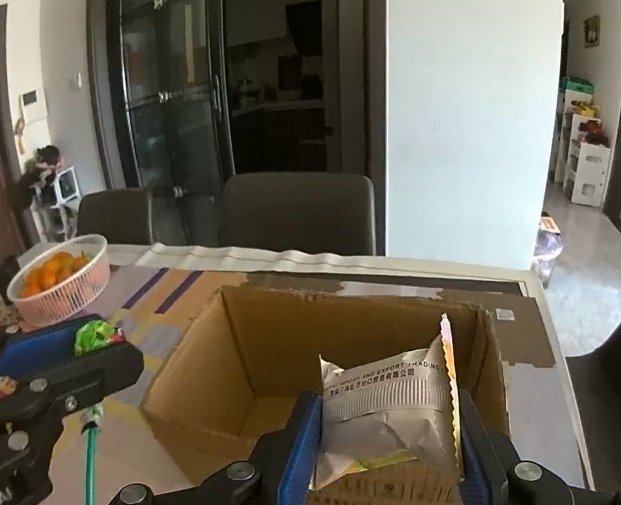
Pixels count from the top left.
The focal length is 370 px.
| front-most of the spot at [464, 369], the spot at [444, 359] | The spot at [444, 359] |
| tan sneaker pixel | Not found |
